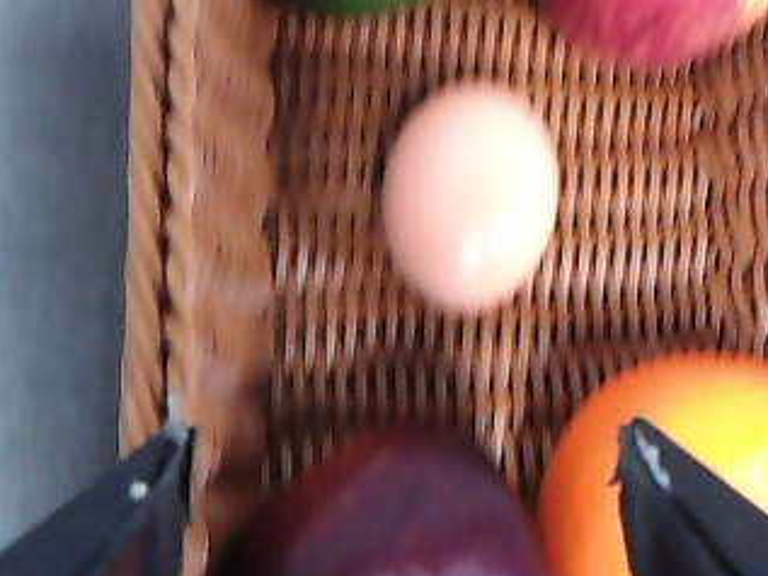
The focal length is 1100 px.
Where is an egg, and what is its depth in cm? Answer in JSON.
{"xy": [468, 199], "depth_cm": 26.2}
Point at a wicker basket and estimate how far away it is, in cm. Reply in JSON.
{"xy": [754, 206], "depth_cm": 31.1}
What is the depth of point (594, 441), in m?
0.25
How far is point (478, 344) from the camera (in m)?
0.29
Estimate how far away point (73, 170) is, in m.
0.29
